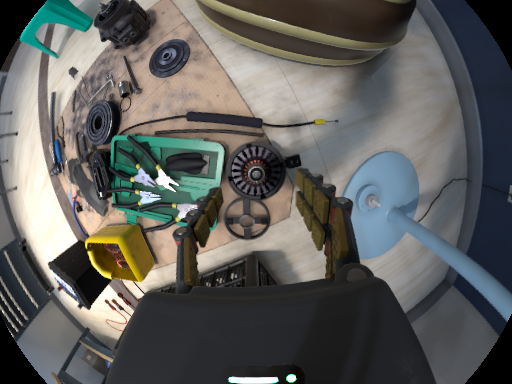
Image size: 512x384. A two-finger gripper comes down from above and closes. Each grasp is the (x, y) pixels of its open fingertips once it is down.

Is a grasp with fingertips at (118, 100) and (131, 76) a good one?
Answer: Yes

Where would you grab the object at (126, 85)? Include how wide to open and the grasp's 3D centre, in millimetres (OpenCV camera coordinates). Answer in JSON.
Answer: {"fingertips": [[127, 103], [128, 76]], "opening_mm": 77, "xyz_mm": [-315, -251, 282]}

